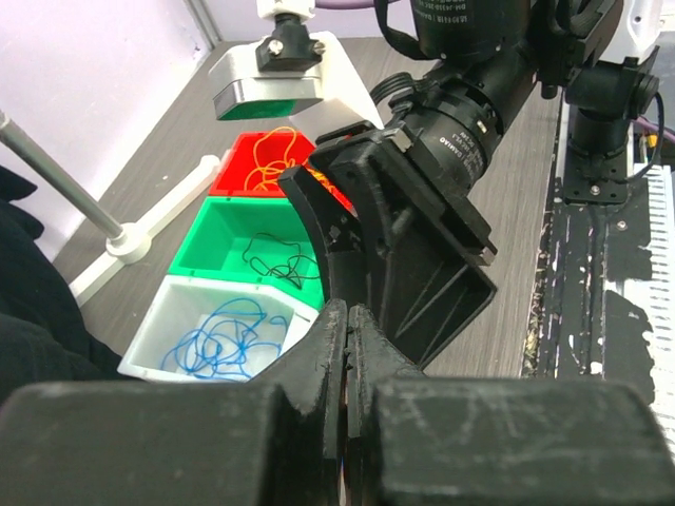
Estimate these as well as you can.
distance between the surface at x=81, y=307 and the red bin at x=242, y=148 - 32.0cm.
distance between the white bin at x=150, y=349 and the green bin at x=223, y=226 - 18.9cm.
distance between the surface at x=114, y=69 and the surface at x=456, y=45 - 78.1cm.
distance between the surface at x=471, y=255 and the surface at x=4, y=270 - 55.2cm.
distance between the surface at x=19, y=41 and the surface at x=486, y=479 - 85.5cm.
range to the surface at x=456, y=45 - 21.2cm.
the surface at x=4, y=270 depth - 53.7cm.
